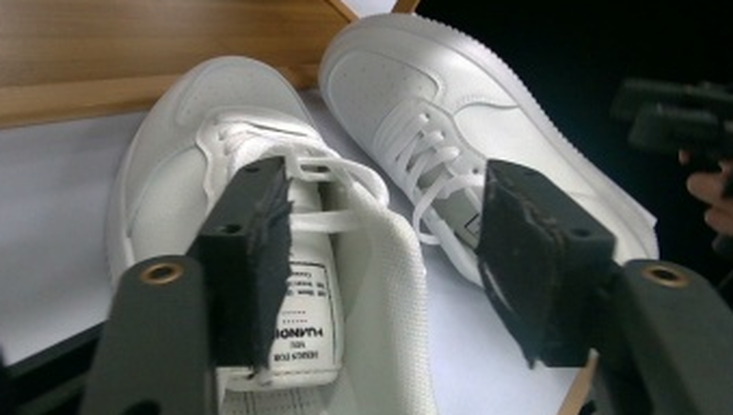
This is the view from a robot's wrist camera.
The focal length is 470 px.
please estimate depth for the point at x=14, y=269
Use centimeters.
About 18.8 centimeters from the camera.
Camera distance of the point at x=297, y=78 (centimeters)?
About 37.3 centimeters.
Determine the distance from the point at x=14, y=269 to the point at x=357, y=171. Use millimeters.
~147 millimeters
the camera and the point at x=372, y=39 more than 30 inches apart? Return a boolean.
false
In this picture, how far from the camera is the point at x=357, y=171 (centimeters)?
Depth: 17.6 centimeters.
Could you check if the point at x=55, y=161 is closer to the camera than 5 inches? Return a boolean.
false
